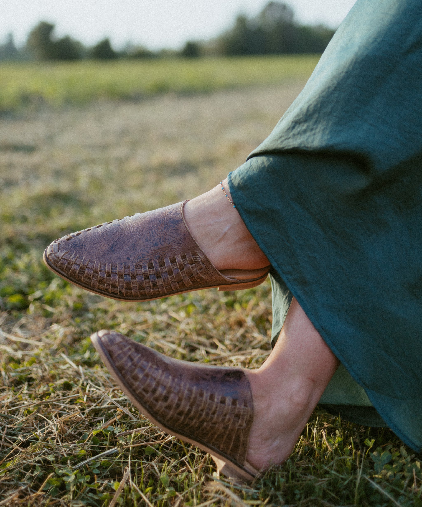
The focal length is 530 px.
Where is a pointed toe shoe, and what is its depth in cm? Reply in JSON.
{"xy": [142, 259], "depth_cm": 63.8}
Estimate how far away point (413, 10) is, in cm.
52.4
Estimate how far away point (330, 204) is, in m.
0.554
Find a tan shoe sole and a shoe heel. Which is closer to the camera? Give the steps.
Tan shoe sole: pixel (215, 456), depth ≈ 55.6 cm
Shoe heel: pixel (242, 285), depth ≈ 67.6 cm
Comparison: 55.6 < 67.6
Closer to the camera: tan shoe sole
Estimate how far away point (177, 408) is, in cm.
53.8
